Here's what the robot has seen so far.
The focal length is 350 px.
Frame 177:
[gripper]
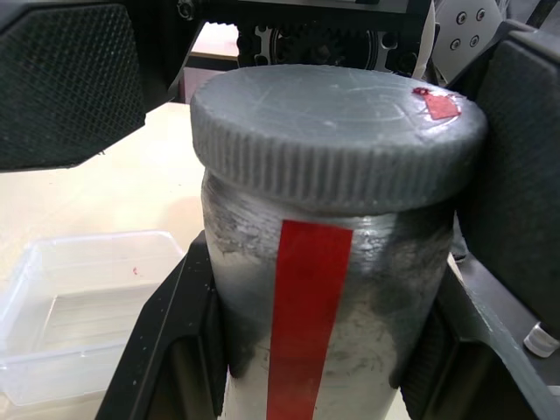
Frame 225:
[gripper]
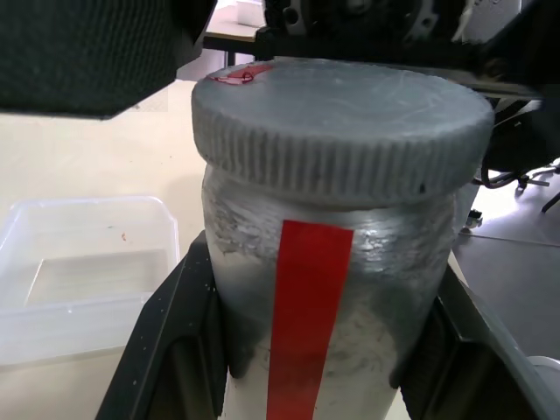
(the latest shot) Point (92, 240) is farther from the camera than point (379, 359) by two hundred eighteen millimetres.
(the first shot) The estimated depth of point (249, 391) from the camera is seventy-one millimetres.
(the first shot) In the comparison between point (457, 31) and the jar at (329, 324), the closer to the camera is the jar at (329, 324).
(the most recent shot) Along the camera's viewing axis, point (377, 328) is fifty-nine millimetres out.
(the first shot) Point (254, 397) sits seventy-one millimetres from the camera.
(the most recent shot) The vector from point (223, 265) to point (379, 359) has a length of thirty-three millimetres.
